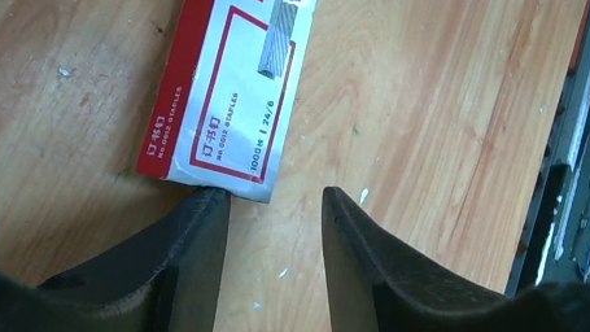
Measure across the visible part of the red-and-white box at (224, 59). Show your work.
Physical span ≈ 3.7 cm
Edges: (172, 45), (297, 80)
Span in the image = √((297 − 172)² + (80 − 45)²) = 130 px
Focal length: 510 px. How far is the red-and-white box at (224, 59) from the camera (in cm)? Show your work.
Distance from the camera = focal length × physical span / span in the image = 510 × 3.7 / 130 = 14.5 cm
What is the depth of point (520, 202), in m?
0.286
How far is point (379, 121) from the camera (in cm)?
20.1
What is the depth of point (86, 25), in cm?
12.6
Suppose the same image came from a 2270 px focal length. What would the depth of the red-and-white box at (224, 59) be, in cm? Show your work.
Distance from the camera = focal length × physical span / span in the image = 2270 × 3.7 / 130 = 64.6 cm
